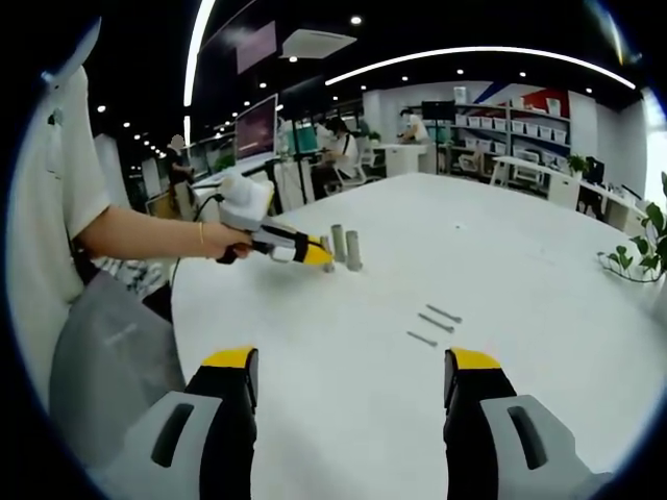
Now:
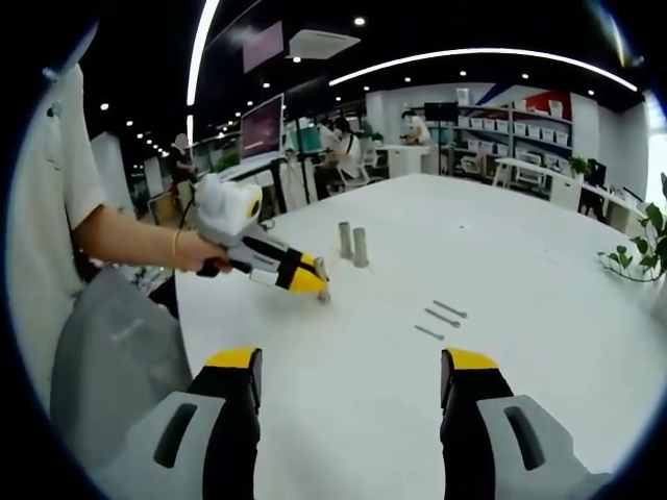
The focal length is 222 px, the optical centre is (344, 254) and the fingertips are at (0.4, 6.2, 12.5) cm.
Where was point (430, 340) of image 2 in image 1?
[423, 346]
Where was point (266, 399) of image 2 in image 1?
[262, 399]
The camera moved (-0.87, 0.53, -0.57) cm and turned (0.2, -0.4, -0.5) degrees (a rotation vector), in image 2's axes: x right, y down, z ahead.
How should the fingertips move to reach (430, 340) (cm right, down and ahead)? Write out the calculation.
Match in image 1: (423, 346)
Lens distortion: too large to triangulate
Depth ≈ 22.7 cm
Right of the camera ≈ 9.9 cm
Down from the camera ≈ 9.8 cm
Offset = (right, down, depth) − fingertips = (9.9, 9.8, 22.7) − (0.4, 6.2, 12.5) = (9.5, 3.6, 10.2) cm
Between the fingers? no
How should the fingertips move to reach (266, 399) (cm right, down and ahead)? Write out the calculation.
Match in image 1: (262, 399)
Lens distortion: too large to triangulate
Depth ≈ 17.8 cm
Right of the camera ≈ -7.9 cm
Down from the camera ≈ 14.6 cm
Offset = (right, down, depth) − fingertips = (-7.9, 14.6, 17.8) − (0.4, 6.2, 12.5) = (-8.3, 8.4, 5.3) cm
Between the fingers? no
